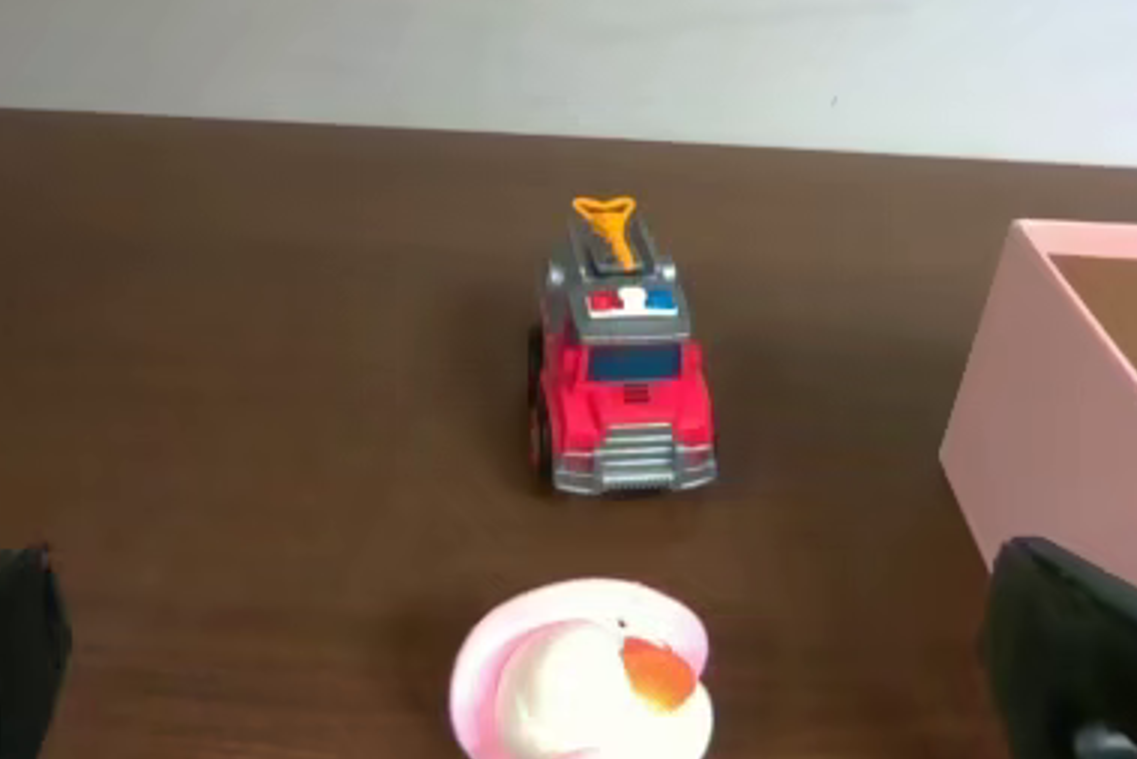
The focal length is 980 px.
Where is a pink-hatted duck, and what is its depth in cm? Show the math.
Position in the image: (589, 691)
Opposite edges: (451, 682), (700, 682)
Apparent span = 700 - 451 = 249 px
True span ≈ 6.3 cm
Depth = focal length · true span / apparent span = 980 · 6.3 / 249 = 24.8 cm
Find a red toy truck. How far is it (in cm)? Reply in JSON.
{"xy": [616, 376], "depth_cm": 33.4}
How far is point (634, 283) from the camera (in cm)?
33.9
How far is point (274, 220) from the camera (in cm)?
52.0
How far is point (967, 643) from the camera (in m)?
0.295
